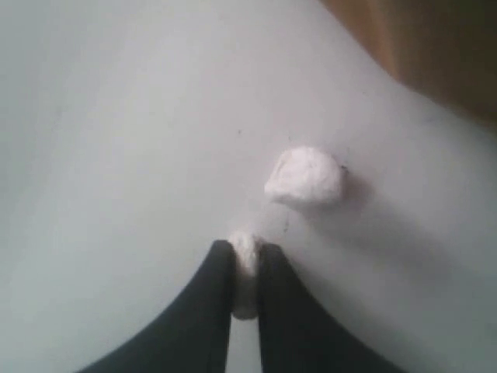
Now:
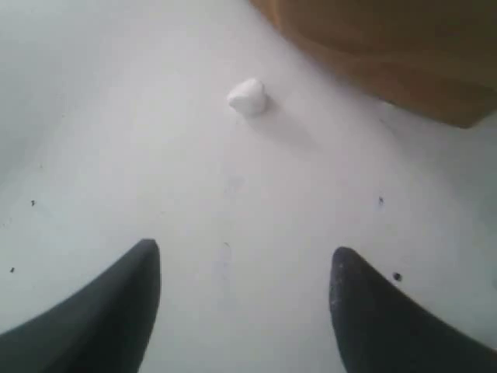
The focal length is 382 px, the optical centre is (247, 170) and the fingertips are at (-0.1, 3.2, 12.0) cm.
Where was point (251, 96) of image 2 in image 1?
[313, 198]
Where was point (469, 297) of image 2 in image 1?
out of view
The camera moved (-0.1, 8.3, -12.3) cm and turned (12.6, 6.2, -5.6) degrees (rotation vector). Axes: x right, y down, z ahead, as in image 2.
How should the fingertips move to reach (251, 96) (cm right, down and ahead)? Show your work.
Same point in image 1: (313, 198)
Lens distortion: small
Without the rotation = (313, 198) rotated by (-12.6, -6.2, 5.6) degrees = (266, 289)
Shift in y = 289 - 96 = 193 px
Pixels from centre = 289 - 170 = 119 px
Depth = (focal length * move down - pixels from centre * move ahead) / shift = (382 * 8.3 - 119 * (-12.3)) / 193 = (3170.6 - (-1463.7)) / 193 = 4634.3 / 193 = 24.0 cm
Right of the camera = (x - centre x) * depth / focal length = (251 - 247) * 24.0 / 382 = 0.3 cm
Down from the camera = (y - centre y) * depth / focal length = (96 - 170) * 24.0 / 382 = -4.6 cm
From the fingertips = (right, down, depth) - fingertips = (0.3, -4.6, 24.0) - (-0.1, 3.2, 12.0) = (0.4, -7.8, 12.0) cm
Between the fingers? no
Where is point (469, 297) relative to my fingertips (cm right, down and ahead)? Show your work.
Same point in image 1: out of view, so can't triangulate
Depth ≈ 21.4 cm
Right of the camera ≈ 12.3 cm
Down from the camera ≈ 7.0 cm
From the fingertips = (right, down, depth) - fingertips = (12.3, 7.0, 21.4) - (-0.1, 3.2, 12.0) = (12.4, 3.8, 9.4) cm
Between the fingers? no
